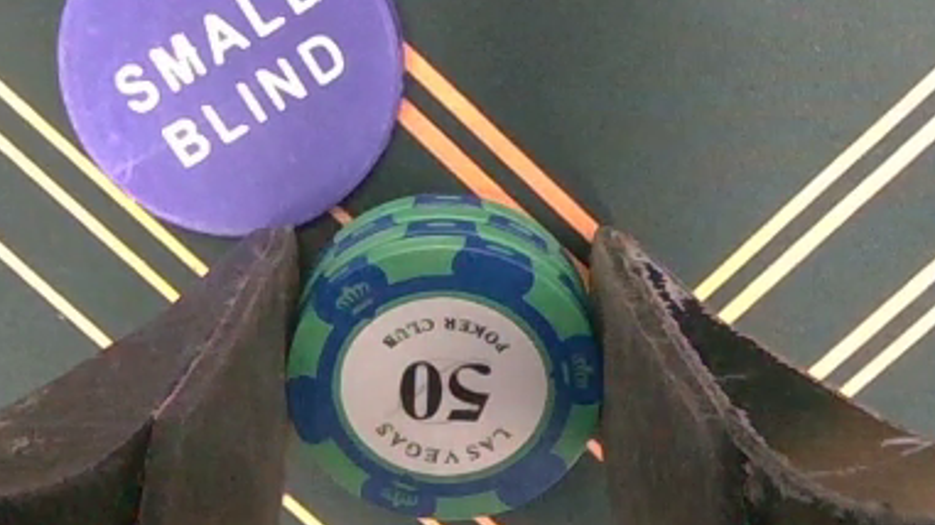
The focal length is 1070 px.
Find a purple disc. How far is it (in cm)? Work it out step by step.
Location: (231, 25)
Edges: (60, 62), (401, 62)
Size in pixels = 401 − 60 = 341 px
Physical size ≈ 4.7 cm
Distance = focal length × physical size ÷ size in pixels = 1070 × 4.7 ÷ 341 = 14.7 cm
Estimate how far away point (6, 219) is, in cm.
15.5
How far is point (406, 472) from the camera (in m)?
0.139
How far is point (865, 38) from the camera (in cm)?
14.2
